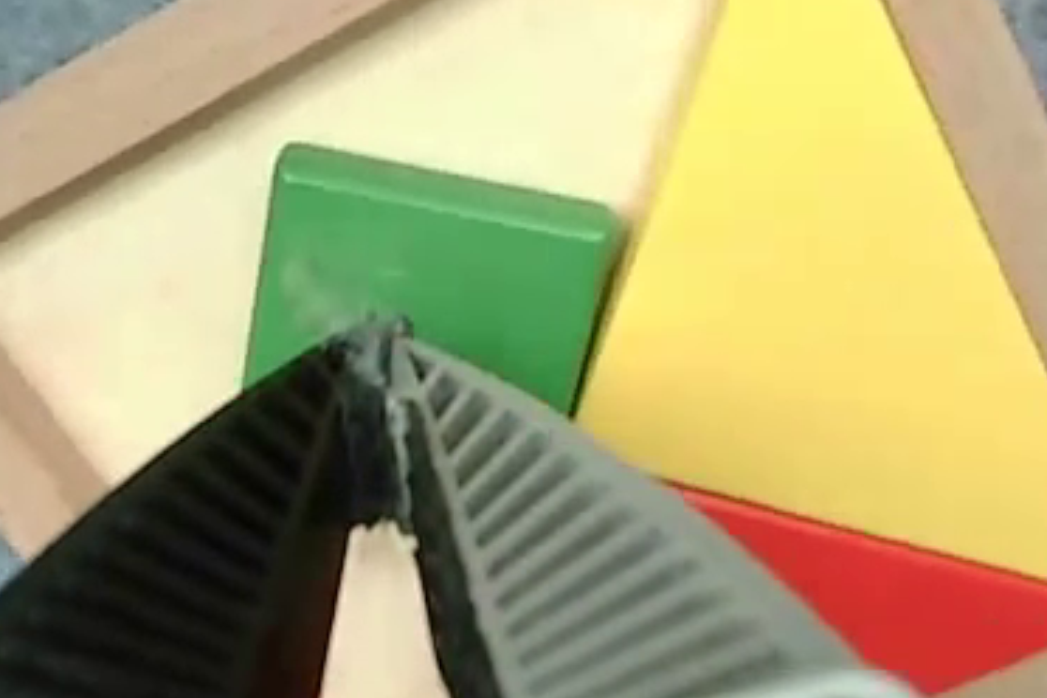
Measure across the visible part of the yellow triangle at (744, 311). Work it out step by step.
Real size: about 4.3 cm
Edge pixels: (588, 382), (973, 209)
Size in the image = sqrt((973 - 588)^2 + (382 - 209)^2) = 422 px
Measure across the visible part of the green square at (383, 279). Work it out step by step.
Real size: about 3.5 cm
Edge pixels: (263, 261), (594, 312)
Size in the image = sqrt((594 - 263)^2 + (312 - 261)^2) = 335 px
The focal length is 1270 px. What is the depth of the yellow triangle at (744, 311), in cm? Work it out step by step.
Distance = focal length * real size / size in the image = 1270 * 4.3 / 422 = 12.9 cm
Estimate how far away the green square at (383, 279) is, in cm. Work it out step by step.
Distance = focal length * real size / size in the image = 1270 * 3.5 / 335 = 13.3 cm
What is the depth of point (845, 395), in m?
0.135
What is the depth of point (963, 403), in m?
0.136
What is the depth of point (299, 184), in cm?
12.9
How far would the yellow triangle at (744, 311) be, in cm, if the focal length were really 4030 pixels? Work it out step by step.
Distance = focal length * real size / size in the image = 4030 * 4.3 / 422 = 41.1 cm
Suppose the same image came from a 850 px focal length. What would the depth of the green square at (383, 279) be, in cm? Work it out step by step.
Distance = focal length * real size / size in the image = 850 * 3.5 / 335 = 8.9 cm
